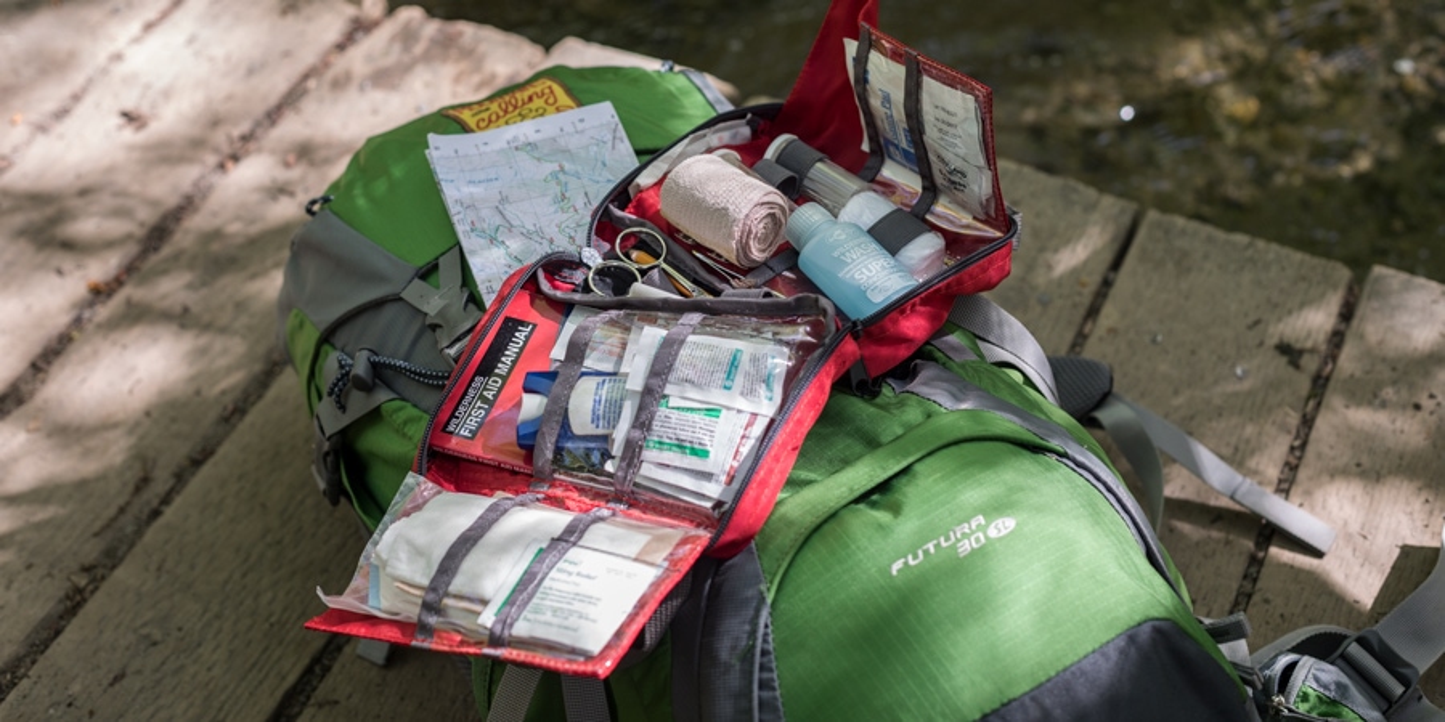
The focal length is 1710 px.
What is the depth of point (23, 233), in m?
1.592
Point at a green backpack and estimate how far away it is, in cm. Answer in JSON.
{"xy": [419, 276], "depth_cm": 127.9}
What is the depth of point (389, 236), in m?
1.308
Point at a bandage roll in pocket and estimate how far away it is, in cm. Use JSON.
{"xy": [724, 209], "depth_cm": 119.7}
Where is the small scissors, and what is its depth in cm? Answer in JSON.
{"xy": [644, 262], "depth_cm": 122.9}
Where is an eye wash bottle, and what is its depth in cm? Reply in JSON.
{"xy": [845, 262], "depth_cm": 116.6}
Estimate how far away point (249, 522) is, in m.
1.384
